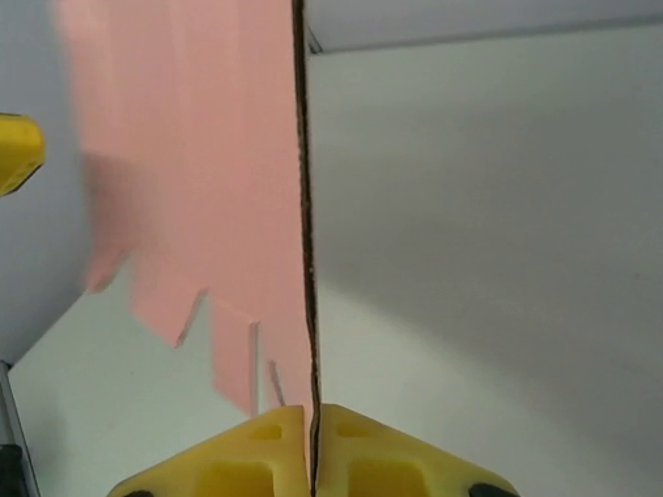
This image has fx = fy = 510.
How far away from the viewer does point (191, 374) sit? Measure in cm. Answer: Point (191, 374) sits about 49.3 centimeters away.
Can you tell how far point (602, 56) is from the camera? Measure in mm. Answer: Its depth is about 481 millimeters.
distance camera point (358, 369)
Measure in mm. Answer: Depth: 399 millimeters.
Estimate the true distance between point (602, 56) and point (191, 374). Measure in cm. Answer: It's about 49.1 centimeters.
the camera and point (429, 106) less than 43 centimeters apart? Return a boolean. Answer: false
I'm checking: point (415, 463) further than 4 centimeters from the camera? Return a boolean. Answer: true
